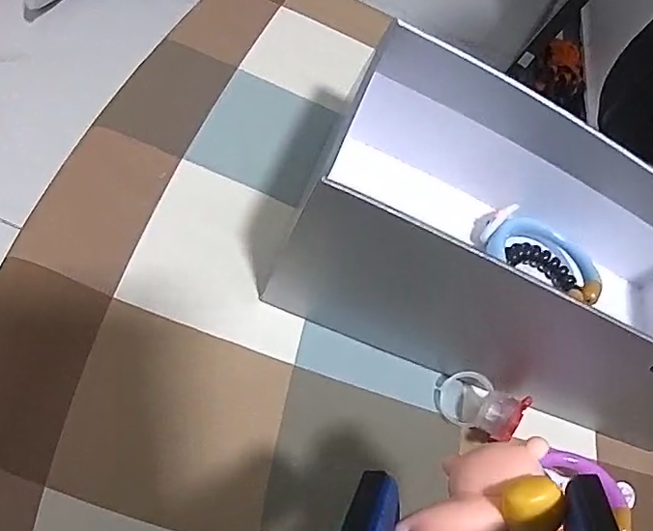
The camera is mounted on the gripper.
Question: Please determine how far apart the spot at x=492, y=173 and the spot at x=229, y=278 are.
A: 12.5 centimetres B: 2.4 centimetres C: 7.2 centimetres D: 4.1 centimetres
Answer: A

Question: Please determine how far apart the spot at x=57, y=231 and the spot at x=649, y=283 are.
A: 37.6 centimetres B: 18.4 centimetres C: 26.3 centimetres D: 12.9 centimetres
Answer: C

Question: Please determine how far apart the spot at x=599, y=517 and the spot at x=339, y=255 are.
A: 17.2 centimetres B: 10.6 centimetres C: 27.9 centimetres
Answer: B

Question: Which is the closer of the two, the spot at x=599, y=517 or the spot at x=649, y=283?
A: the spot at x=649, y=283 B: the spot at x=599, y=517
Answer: B

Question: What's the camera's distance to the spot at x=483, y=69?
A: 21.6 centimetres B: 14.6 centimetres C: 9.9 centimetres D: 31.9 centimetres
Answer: A

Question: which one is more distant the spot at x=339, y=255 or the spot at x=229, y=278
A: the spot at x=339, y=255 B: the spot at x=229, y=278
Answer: B

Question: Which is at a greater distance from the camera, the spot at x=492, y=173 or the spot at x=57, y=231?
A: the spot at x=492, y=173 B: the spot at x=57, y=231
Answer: A

